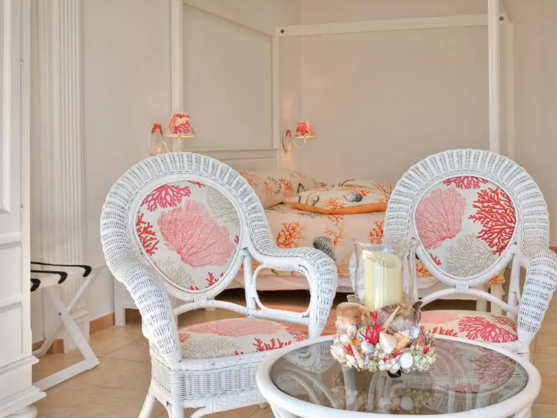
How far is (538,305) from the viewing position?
6.32 ft

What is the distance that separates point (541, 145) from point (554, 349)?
10.9ft

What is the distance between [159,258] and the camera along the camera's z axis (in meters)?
2.32

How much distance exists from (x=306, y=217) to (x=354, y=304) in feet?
8.61

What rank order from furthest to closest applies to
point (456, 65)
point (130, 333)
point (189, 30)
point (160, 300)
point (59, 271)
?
point (456, 65) → point (189, 30) → point (130, 333) → point (59, 271) → point (160, 300)

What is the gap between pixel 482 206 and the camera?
7.98ft

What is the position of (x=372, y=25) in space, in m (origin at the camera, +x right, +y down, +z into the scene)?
(0.76, -1.48, 5.52)

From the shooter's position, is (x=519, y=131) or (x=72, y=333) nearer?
(x=72, y=333)

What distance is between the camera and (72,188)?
11.6 feet

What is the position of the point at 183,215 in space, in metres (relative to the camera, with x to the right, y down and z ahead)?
(-0.32, 0.02, 2.36)

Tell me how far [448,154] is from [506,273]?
293cm

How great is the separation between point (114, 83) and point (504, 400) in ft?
9.98

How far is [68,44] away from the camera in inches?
136

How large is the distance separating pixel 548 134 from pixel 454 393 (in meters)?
5.23

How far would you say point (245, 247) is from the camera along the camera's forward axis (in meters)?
2.41

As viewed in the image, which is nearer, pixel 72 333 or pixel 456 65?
pixel 72 333

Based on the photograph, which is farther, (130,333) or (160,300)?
(130,333)

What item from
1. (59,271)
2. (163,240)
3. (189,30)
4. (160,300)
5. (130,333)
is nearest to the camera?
(160,300)

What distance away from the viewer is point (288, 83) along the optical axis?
6156 mm

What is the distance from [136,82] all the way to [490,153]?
2.28 metres

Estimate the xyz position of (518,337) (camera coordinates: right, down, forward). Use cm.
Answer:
(71, 38, 199)

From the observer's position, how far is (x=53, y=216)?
3.43m

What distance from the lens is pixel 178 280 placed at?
2337 mm
